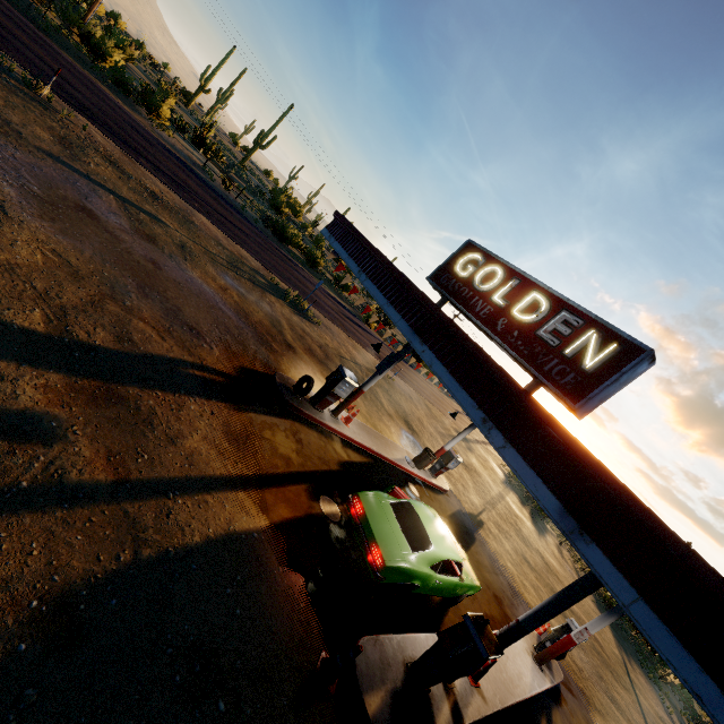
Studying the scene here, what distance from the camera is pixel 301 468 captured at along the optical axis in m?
8.71

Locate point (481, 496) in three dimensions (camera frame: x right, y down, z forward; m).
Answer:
(7.50, 8.42, 22.75)

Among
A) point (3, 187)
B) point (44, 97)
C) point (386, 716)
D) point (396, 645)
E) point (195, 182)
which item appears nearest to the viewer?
point (386, 716)

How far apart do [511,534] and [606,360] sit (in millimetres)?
19132

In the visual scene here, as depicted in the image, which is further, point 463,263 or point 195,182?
point 195,182

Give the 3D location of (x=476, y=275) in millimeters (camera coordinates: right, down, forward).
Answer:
(2875, -2167, 9062)

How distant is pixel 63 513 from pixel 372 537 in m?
5.20

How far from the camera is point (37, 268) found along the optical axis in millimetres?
6547

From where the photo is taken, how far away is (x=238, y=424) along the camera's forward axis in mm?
7969

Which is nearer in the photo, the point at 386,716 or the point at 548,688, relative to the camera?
the point at 386,716

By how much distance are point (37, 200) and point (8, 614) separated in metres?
8.51

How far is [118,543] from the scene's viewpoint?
14.3 ft

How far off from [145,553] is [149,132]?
24418 millimetres

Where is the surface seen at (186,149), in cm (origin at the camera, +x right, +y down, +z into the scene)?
(-1232, -1485, 2534)

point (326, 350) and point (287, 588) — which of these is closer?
point (287, 588)

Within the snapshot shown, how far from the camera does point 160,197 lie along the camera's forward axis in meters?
14.1

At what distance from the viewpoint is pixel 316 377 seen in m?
14.1

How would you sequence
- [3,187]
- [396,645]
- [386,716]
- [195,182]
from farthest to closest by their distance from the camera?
[195,182] > [3,187] > [396,645] > [386,716]

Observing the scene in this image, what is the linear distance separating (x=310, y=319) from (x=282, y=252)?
1017 centimetres

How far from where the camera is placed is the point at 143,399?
6250 millimetres

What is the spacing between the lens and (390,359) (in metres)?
11.7

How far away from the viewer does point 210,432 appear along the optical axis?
706 cm

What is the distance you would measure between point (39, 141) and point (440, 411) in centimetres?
2951
